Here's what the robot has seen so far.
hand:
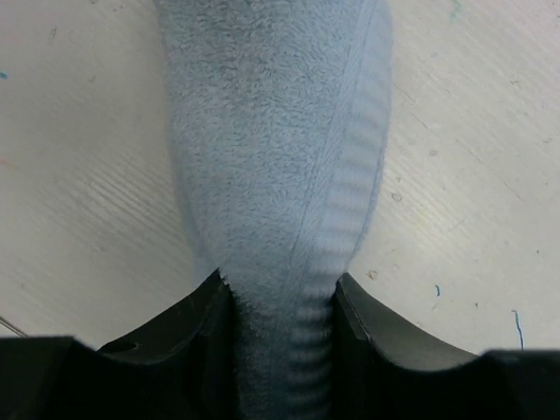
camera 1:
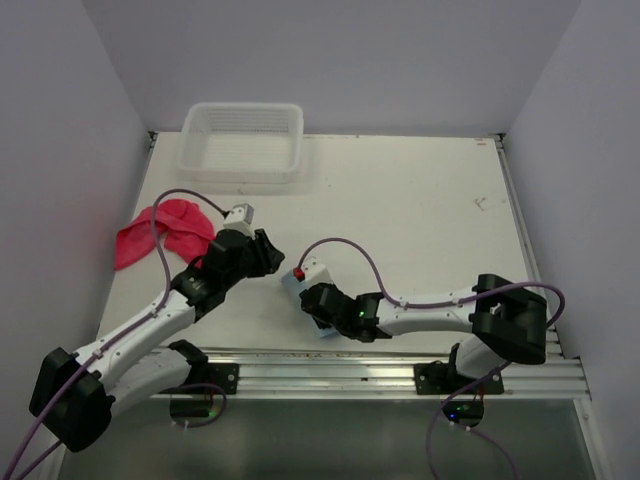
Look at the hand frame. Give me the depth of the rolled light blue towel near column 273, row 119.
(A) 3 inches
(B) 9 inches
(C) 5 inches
C
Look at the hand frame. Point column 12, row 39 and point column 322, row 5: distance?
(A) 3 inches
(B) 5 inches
B
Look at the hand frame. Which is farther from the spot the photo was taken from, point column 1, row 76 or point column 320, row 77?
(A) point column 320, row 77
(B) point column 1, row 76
B
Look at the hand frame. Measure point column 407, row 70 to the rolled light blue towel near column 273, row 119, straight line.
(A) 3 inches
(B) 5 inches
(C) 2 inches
A
